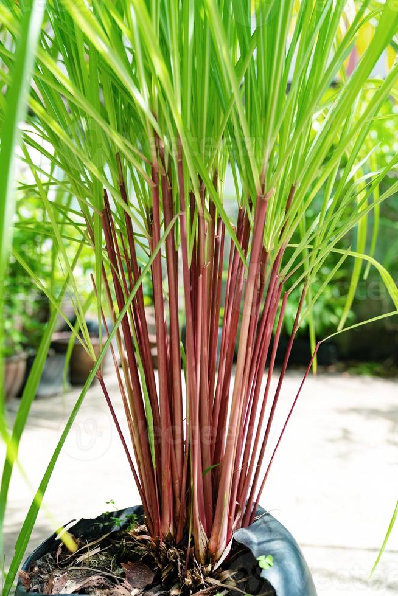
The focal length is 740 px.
If you measured the clump of stems with a tape, what would you get along its longest side?
1: 33 inches
2: 54 inches
3: 20 inches
3
Do you know how wide the clump of stems is?
1: 20 inches
2: 4 inches
3: 9 inches
4: 42 inches
3
How much distance separates the camera from the clump of stems?
1: 9 inches
2: 18 inches
3: 35 inches
3
